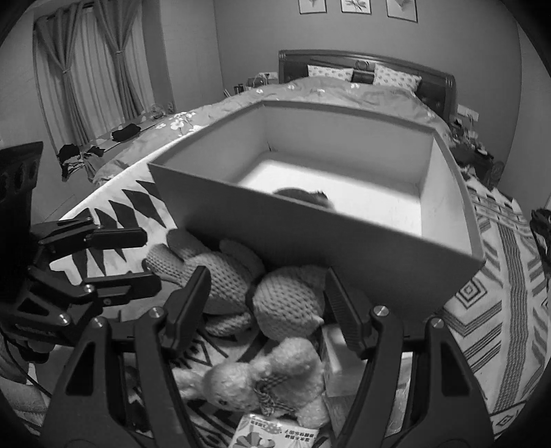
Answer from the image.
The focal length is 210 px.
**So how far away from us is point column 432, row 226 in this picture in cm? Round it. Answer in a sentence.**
The depth is 17 cm.

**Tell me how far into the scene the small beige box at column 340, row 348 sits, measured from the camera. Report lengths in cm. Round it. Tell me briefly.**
10 cm.

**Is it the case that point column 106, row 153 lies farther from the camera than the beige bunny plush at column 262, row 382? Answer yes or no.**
yes

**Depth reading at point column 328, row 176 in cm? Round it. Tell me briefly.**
31 cm or so.

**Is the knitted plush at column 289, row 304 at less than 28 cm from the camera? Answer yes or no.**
yes

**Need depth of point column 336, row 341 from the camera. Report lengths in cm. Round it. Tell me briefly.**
11 cm or so.

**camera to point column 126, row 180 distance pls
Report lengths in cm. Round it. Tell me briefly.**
Approximately 38 cm.

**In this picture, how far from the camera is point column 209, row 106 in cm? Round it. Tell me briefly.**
Maybe 111 cm.

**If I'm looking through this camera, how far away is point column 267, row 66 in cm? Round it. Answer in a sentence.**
It's 194 cm away.

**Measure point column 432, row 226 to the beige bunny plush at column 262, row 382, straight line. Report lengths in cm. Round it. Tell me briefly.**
Approximately 21 cm.

